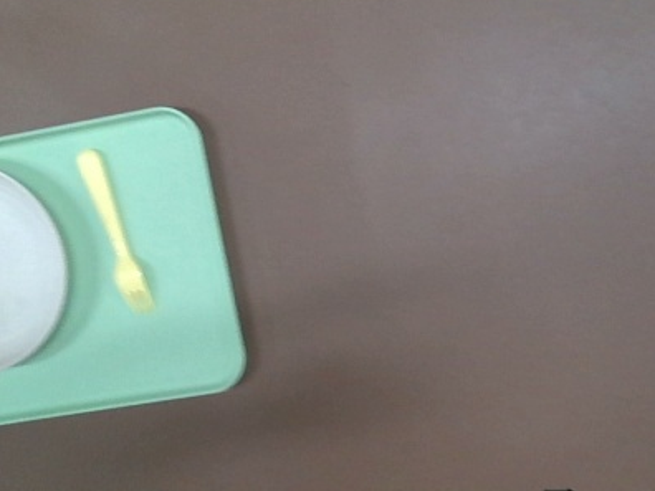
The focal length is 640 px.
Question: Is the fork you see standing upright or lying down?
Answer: The fork is lying down.

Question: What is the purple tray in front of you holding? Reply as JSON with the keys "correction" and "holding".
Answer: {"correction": "The tray is light green, not purple.", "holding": ["yellow fork", "white plate"]}

Question: What's the as-the-crow-flies distance from the plate at (14, 266) to the fork at (116, 233) (cm)?
Answer: 10.7 cm

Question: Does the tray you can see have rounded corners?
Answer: Yes, rounded corners.

Question: Tell me the distance between the spot at (194, 357) and the spot at (35, 465). Give it in cm.
Answer: 20.2 cm

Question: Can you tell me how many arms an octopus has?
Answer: Eight arms.

